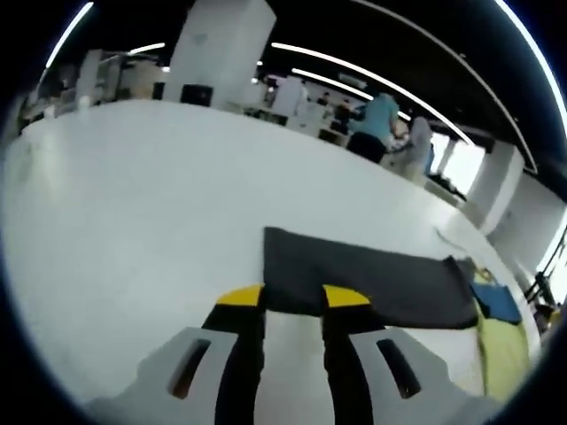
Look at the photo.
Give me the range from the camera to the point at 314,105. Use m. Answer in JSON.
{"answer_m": 1.90}

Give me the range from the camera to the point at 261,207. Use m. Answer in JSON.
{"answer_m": 0.21}

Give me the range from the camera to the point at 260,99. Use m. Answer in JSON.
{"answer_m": 1.94}

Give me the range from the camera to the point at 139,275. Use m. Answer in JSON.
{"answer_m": 0.09}

